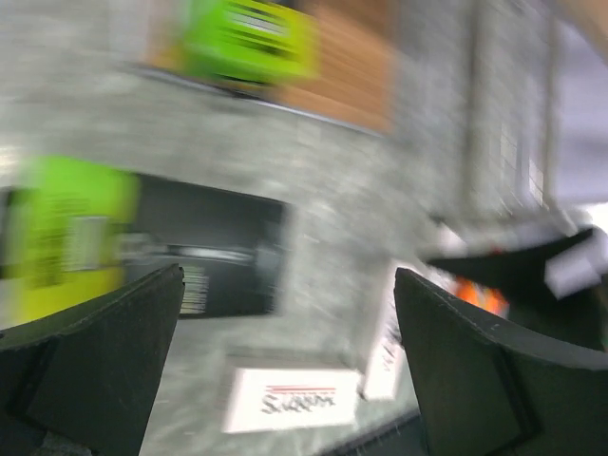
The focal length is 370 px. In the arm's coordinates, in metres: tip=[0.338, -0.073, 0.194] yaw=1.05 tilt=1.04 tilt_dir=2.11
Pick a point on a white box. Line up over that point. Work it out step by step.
White box: at (302, 394)
Going straight down, the gripper lands at: (169, 250)
Gap right in the picture ≈ 0.142 m
Gap up in the picture ≈ -0.153 m
Picture right, in the arm's axes = (cos(yaw), sin(yaw)) = (cos(1.05), sin(1.05)) = (0.498, 0.867)
Picture up, in the arm's axes = (-sin(yaw), cos(yaw)) = (-0.867, 0.498)
Move = gap right * picture right + gap up * picture up = 0.142 * (0.498, 0.867) + (-0.153) * (-0.867, 0.498) = (0.203, 0.047) m
Goal = tip + move = (0.338, -0.073) + (0.203, 0.047) = (0.541, -0.026) m
Distance to move = sqrt(0.203^2 + 0.047^2) = 0.208 m
Lined up already (within 0.02 m)? 0.208 >= 0.02, so no
